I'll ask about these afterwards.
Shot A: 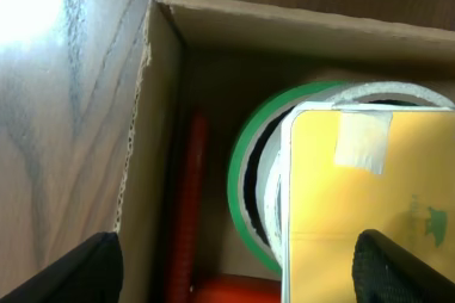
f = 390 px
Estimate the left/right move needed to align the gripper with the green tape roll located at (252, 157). right by 0.6cm
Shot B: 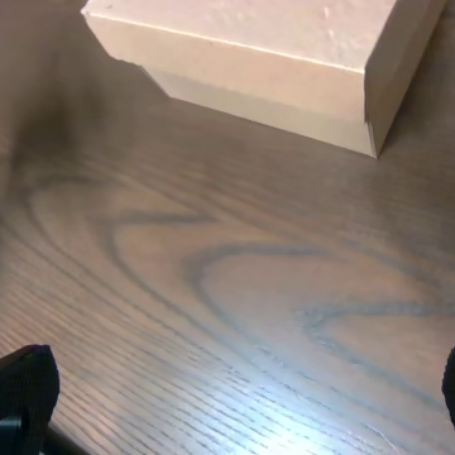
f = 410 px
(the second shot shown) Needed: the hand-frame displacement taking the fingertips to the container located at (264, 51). right by 0.8cm, up by 6.6cm and forward by 15.5cm
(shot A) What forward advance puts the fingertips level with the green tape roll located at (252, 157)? 6.2cm
